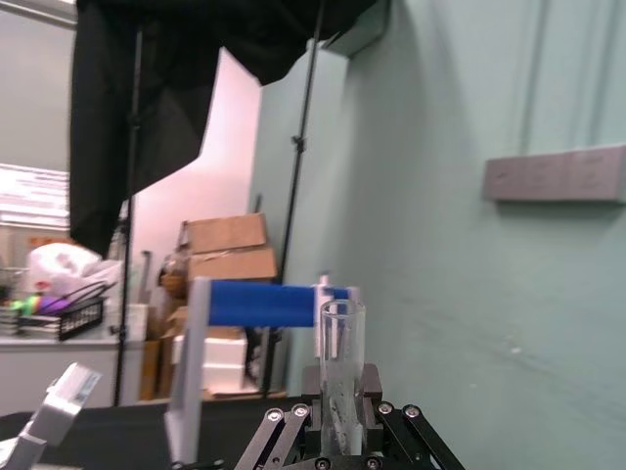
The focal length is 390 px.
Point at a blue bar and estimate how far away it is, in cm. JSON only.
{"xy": [240, 304], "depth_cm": 61.5}
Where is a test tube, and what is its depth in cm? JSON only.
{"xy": [342, 354], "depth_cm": 14.8}
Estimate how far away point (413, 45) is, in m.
1.149
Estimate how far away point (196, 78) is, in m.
1.240
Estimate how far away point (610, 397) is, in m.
0.597
